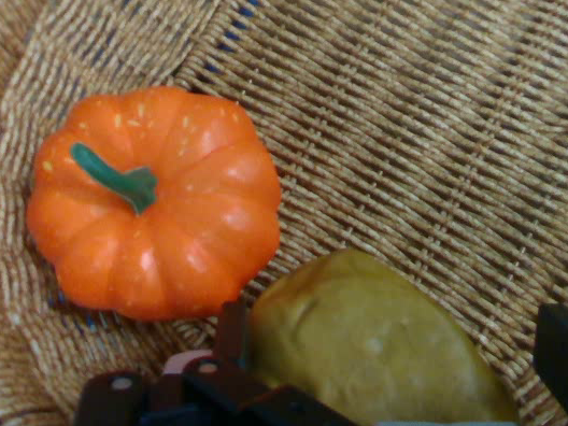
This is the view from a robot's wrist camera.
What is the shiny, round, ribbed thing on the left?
It's a small pumpkin, possibly a decorative one.

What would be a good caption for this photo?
A little pumpkin and an olive-green lump on woven wicker.

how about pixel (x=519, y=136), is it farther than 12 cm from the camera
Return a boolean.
True

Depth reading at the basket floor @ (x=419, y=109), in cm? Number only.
25.2

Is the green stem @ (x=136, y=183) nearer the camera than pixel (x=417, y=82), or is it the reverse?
green stem @ (x=136, y=183)

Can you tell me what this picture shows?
A small orange pumpkin with a green stem and a lumpy olive-green object rest on a woven wicker surface, with parts of a dark gripper at the edge.

